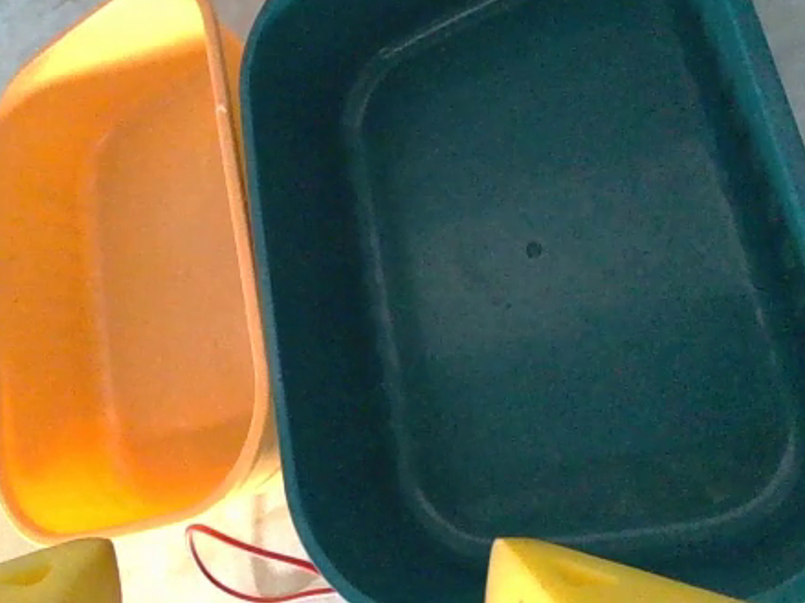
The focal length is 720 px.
### Where should a robot be, left or right of the orange tub at (107, 257), to pull it away from the side edge of the picture it's nearest?
right

### If the image were mirrored left to right before planning, on which side, left or right, would the orange tub at (107, 257) appear?
right

